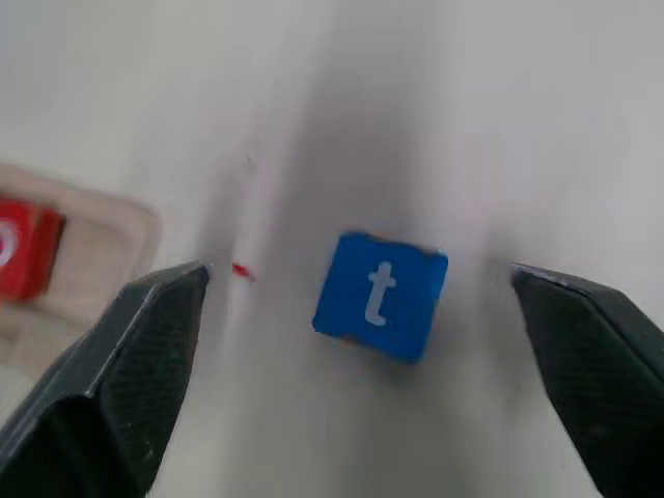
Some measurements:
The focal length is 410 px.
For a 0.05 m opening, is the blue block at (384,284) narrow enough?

Yes.

